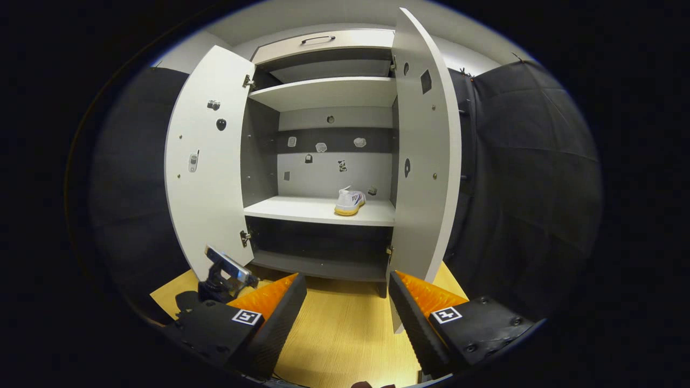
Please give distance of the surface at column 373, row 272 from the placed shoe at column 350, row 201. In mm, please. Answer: 260 mm.
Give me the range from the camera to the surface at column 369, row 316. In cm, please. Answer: 41.5 cm.
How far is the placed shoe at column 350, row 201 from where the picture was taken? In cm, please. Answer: 47.6 cm.
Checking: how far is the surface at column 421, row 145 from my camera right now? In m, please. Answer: 0.231 m.
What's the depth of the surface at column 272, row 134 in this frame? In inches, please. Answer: 25.2 in.
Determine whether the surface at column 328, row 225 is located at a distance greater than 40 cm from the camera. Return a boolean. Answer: True
